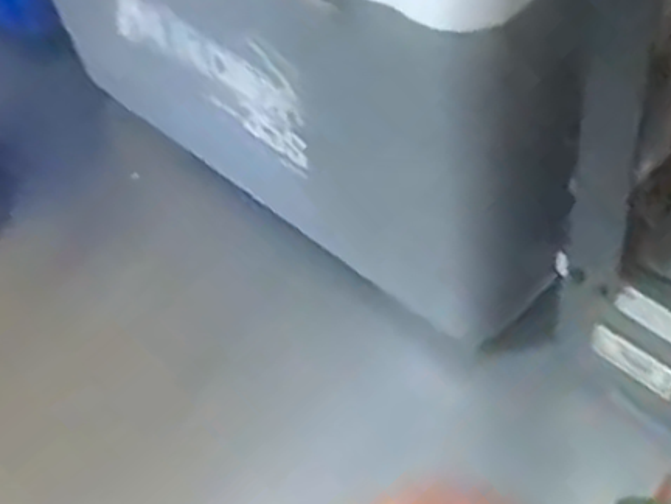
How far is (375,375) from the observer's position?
1.170 metres

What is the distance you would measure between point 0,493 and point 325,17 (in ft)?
2.672

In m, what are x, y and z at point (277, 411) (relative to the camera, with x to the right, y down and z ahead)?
(-0.066, 0.184, 1.236)

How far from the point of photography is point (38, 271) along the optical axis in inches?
49.88

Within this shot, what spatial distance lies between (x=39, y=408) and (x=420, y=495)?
103.6 cm

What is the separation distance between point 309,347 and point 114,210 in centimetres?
27.8

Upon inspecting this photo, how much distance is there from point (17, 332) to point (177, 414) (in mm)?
212

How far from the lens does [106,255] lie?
1266 millimetres

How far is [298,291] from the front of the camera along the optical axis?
1.220 metres

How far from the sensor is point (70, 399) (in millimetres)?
1308

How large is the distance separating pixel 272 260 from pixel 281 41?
0.429 m

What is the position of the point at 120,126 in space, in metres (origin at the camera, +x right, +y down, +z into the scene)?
(-0.244, -0.142, 1.241)

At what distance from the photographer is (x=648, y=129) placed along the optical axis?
0.620 m

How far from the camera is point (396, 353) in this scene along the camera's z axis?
1.160 metres

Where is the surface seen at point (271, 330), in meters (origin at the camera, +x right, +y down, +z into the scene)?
(-0.074, 0.092, 1.255)

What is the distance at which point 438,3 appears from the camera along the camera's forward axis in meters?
0.518

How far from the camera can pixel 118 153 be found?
124.6cm

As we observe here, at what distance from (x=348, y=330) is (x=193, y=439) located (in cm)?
24.4
